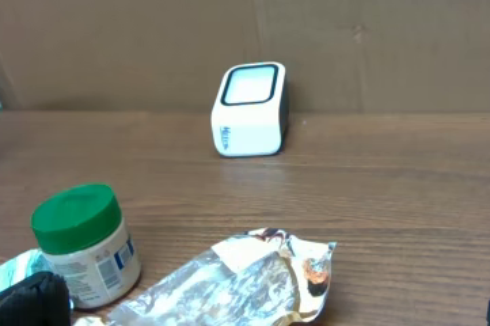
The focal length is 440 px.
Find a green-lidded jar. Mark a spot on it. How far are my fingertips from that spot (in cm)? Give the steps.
Where the fingertips would meet: at (280, 295), depth ≈ 9.5 cm
Green-lidded jar: at (78, 223), depth ≈ 32.8 cm
Ahead = object depth - fingertip depth = 32.8 - 9.5 = 23.3 cm
Right of the fingertips ≈ -15.2 cm
Down from the fingertips ≈ 3.2 cm
Distance = sqrt(ahead^2 + right^2 + down^2) = sqrt(23.3^2 + (-15.2)^2 + 3.2^2) = 28.0 cm
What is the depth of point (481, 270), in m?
0.34
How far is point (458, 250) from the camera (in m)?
0.36
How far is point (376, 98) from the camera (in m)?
0.63
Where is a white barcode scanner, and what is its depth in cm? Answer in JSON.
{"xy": [250, 109], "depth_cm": 55.1}
